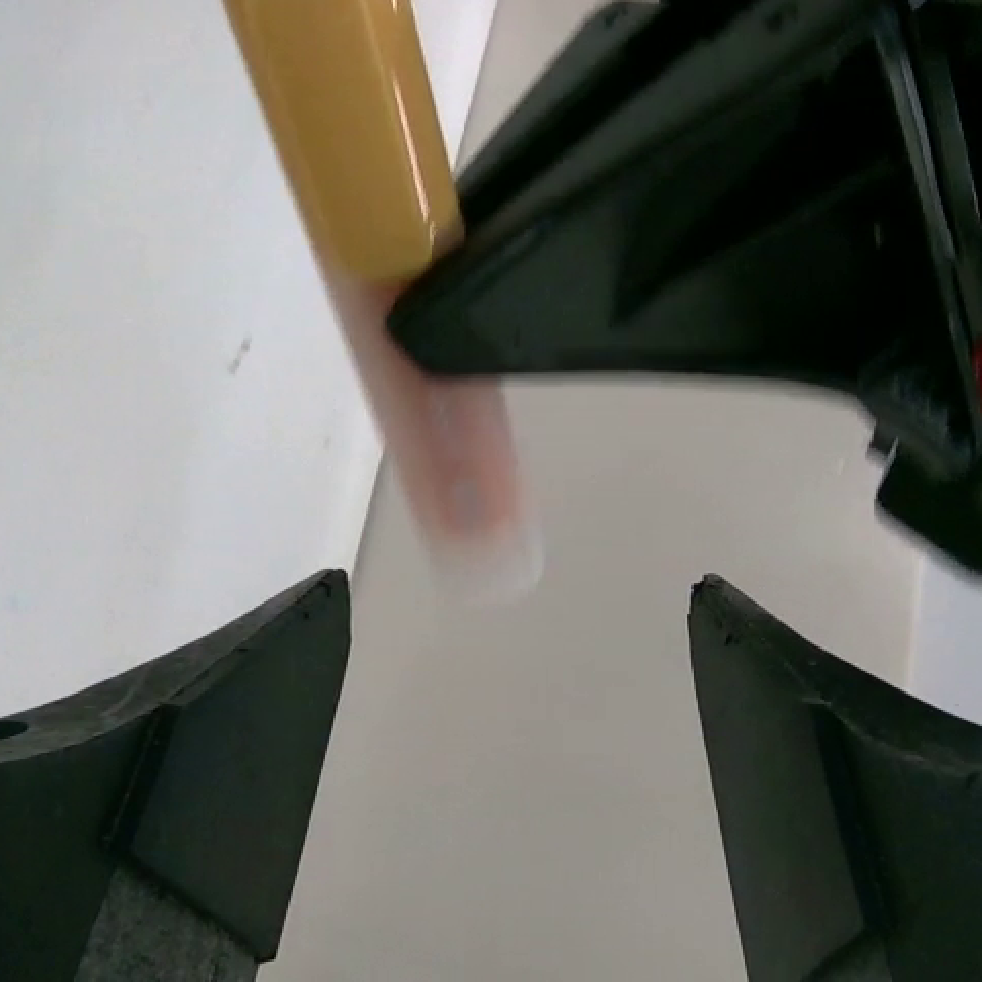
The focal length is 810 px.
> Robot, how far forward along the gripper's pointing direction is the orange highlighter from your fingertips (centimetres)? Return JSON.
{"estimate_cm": 2.4}
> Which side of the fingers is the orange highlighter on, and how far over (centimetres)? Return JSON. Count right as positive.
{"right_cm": -2.1}
